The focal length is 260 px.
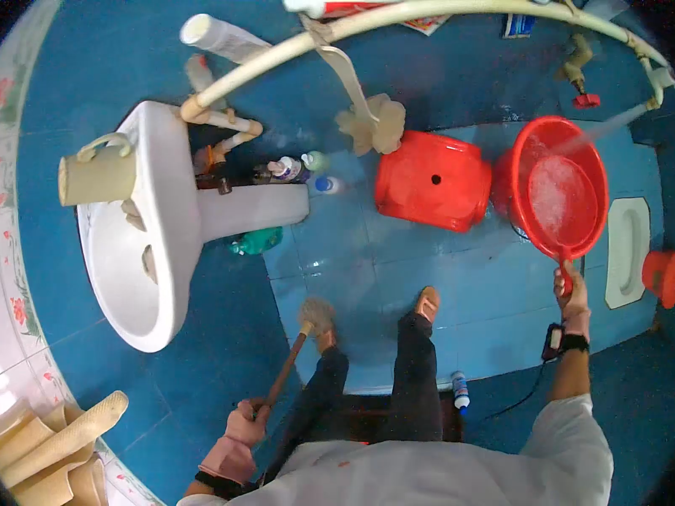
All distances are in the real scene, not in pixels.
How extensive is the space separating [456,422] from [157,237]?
1035 mm

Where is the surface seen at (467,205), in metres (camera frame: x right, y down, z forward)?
(0.364, -0.136, 0.652)

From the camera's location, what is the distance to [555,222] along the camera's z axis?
0.441 metres

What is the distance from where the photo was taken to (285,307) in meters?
1.137

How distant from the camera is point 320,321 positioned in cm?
62.7

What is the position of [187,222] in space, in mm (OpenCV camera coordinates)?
(-204, -44, 310)

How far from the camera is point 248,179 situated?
795mm

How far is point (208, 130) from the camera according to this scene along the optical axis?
47.9 centimetres

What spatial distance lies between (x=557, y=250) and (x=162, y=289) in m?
0.734

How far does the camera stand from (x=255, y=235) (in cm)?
85.7

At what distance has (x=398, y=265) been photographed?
97.3 cm

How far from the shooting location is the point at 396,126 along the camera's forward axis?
493 millimetres

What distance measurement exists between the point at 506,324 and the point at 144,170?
1.129 m

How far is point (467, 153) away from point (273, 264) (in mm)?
853

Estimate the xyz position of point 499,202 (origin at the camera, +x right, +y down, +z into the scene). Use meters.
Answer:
(0.595, -0.192, 0.800)

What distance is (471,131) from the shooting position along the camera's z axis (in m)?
0.764
